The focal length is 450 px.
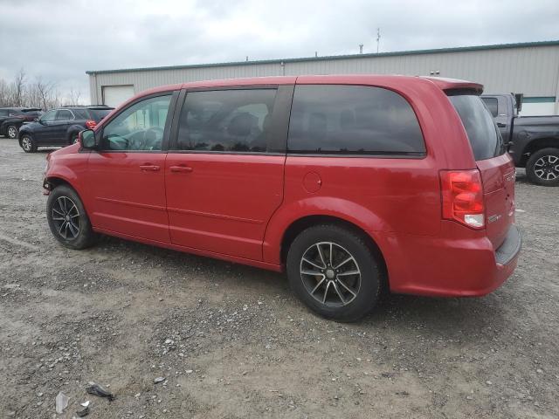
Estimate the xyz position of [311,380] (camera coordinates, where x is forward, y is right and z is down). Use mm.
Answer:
(2668, 188, 1006)

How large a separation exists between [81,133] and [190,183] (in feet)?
5.05

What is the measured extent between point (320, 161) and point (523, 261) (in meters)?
2.77

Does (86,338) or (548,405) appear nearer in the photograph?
(548,405)

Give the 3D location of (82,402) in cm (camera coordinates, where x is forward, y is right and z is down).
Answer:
(246, -107, 105)

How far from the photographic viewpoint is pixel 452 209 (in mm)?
2748

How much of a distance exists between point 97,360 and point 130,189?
1.83 metres

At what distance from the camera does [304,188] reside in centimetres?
323

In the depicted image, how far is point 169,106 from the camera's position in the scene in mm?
4047

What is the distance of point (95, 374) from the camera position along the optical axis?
271cm

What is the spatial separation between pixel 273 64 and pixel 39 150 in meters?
13.1

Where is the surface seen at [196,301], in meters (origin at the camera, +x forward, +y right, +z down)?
(3.70, -0.67, 0.75)

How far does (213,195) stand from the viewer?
12.1 feet

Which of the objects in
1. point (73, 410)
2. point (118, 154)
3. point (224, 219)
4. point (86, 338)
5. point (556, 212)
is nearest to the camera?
point (73, 410)

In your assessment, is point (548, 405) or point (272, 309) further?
point (272, 309)

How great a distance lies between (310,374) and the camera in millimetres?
2729

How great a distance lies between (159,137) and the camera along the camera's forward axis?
407 cm

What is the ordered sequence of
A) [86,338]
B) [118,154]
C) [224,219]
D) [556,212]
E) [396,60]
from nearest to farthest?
[86,338], [224,219], [118,154], [556,212], [396,60]

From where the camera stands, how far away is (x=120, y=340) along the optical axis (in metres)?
3.11

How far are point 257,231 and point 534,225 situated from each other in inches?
171

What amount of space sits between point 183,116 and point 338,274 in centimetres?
192

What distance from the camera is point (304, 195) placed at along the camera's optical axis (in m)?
3.23
